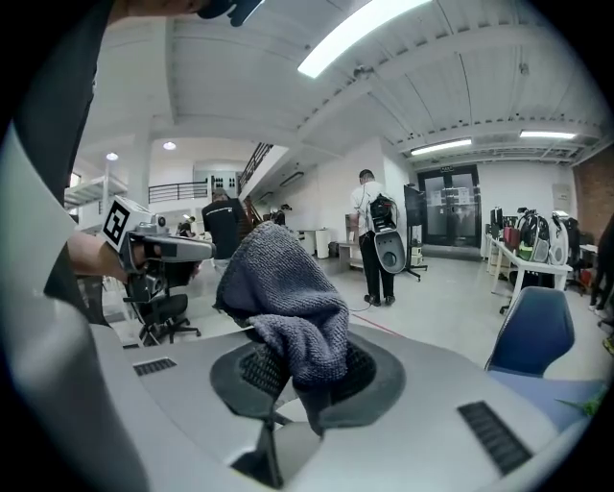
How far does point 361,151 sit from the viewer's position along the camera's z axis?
2.796 m

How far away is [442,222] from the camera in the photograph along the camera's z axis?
364.7cm

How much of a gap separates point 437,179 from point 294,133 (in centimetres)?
453.3

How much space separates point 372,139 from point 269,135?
209.1cm

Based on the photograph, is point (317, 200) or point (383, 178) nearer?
point (383, 178)

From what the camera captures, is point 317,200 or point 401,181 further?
point 317,200

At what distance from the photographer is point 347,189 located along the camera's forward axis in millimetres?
3279

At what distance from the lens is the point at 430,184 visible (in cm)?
376.3

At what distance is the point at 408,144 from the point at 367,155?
112.9 centimetres

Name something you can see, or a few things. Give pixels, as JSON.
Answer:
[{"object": "bunched grey cloth", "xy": [285, 292]}]

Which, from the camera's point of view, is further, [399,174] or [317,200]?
[317,200]

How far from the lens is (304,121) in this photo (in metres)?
2.106

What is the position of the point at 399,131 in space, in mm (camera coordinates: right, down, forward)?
(1831, -2377, 2258)

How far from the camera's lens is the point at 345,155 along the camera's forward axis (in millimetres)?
3122

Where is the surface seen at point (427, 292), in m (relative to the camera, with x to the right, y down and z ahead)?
(1.888, 0.751, 1.930)

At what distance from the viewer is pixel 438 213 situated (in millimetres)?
3712

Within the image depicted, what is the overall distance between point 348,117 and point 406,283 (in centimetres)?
313.0

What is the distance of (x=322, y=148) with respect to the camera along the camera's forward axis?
2.781 metres
